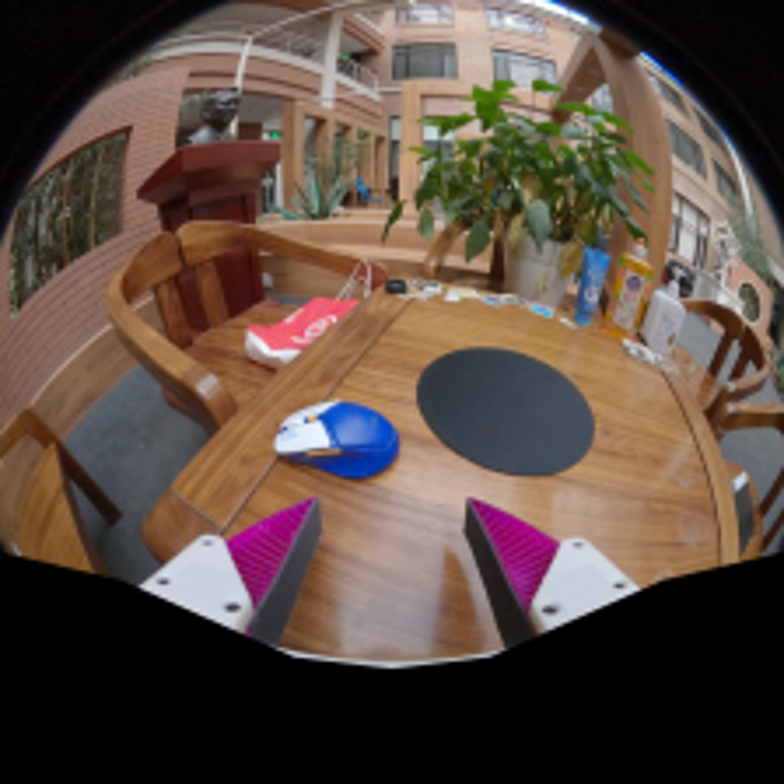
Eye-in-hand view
Q1. What is the position of the blue computer mouse expressed in the camera frame? Axes: x forward, y right, z up. Answer in m.
A1. (0.240, -0.044, -0.036)

Q2. quick one: x, y, z of the large potted plant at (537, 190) from the camera in m? axes x forward, y right, z up.
A2. (0.728, 0.457, 0.632)

